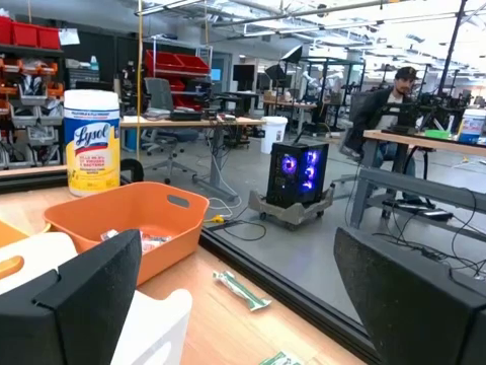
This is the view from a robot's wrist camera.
1. How far away from the fingertips is the green-and-white strip packet at pixel (225, 277)?
The fingertips are 34.0 centimetres from the green-and-white strip packet at pixel (225, 277).
